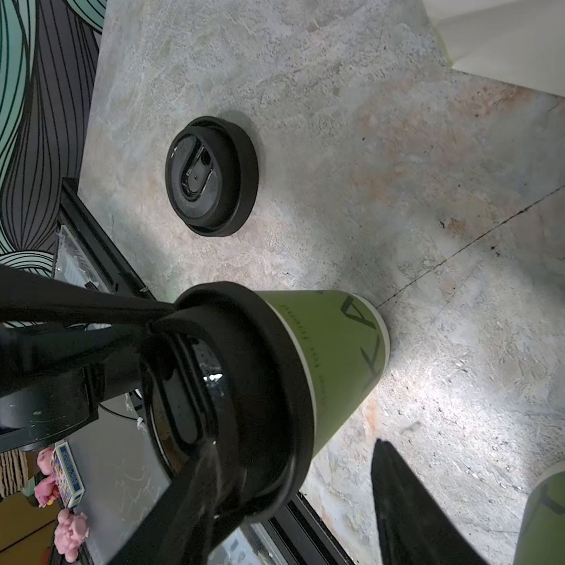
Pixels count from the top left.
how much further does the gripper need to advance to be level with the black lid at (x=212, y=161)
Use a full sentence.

The axial distance from the jaws to the black lid at (x=212, y=161) is 18.6 centimeters.

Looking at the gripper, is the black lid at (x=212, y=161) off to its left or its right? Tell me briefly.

The black lid at (x=212, y=161) lies to the gripper's left.

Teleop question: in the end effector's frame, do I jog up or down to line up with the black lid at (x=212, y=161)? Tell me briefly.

Go up.

